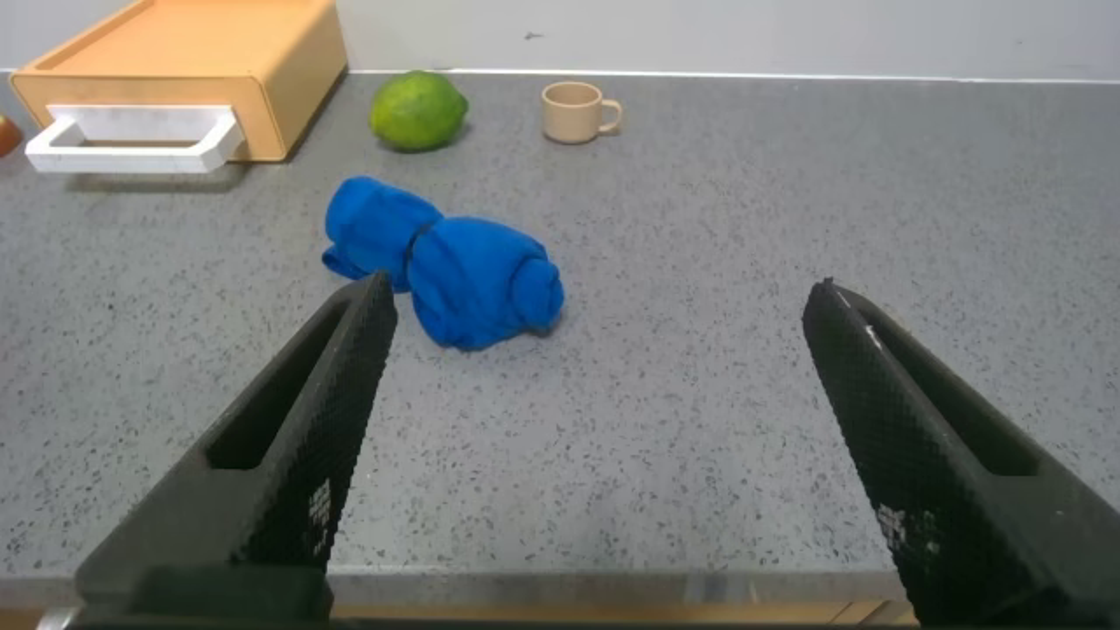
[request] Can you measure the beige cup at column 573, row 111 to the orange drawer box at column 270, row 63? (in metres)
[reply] approx 0.255 m
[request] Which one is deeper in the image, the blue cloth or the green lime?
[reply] My answer is the green lime.
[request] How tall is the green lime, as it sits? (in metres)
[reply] It's 0.058 m tall.
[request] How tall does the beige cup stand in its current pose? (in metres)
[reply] Its top is 0.039 m up.
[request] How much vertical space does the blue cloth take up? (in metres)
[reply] It's 0.052 m tall.
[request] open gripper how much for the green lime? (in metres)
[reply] Just about 0.076 m.
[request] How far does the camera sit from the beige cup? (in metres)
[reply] Maybe 0.503 m.
